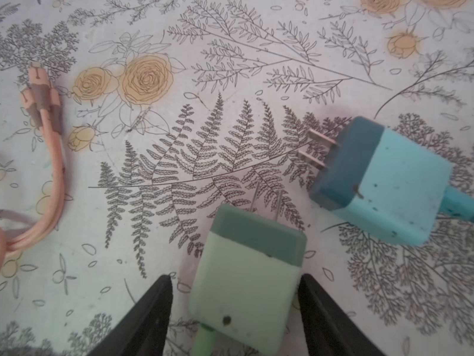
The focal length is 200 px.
**Question:** Which horizontal direction in the frame leads the mint-green plug at [247, 296] to the blue plug at [386, 184]?
**Answer:** Right.

**Question:** Which direction in the image, down or up, should the blue plug at [386, 184] be moved toward the mint-green plug at [247, 296]?
**Answer:** Down.

